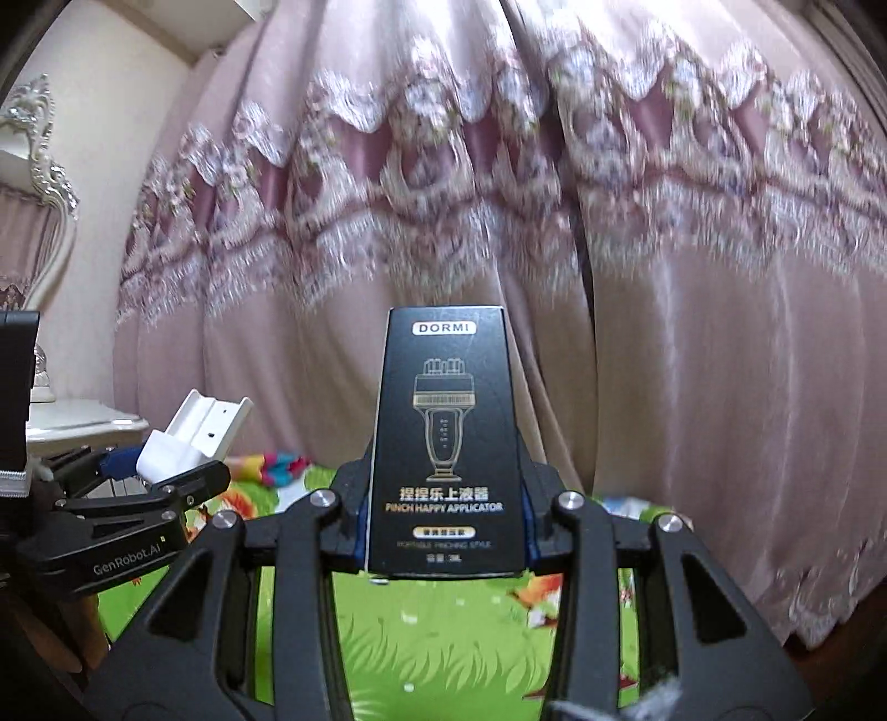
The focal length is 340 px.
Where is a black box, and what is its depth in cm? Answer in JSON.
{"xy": [444, 481], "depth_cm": 8.4}
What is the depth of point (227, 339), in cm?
68.1
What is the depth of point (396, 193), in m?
0.628
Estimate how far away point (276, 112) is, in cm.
70.8
